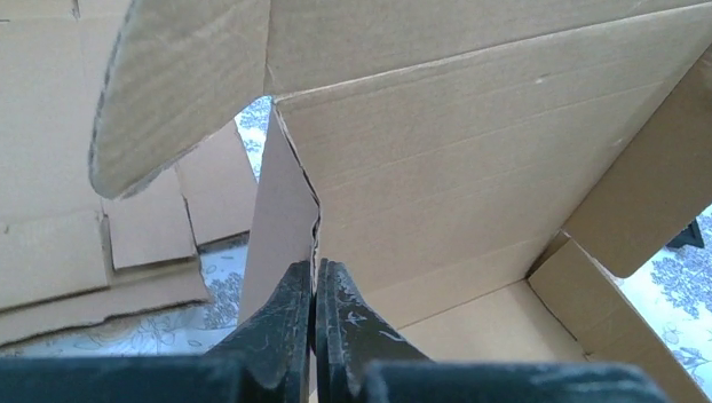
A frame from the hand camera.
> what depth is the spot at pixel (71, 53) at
The camera is 44.5 cm from the spot at pixel (71, 53).
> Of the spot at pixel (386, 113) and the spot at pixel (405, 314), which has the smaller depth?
The spot at pixel (386, 113) is closer to the camera.
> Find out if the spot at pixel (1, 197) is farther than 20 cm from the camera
yep
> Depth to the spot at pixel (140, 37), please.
It's about 9.6 cm away.
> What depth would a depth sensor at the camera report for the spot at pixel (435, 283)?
32.7 cm, roughly.
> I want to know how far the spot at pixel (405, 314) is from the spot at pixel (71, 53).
~38.4 cm
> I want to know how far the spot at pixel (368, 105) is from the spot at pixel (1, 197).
approx 31.9 cm
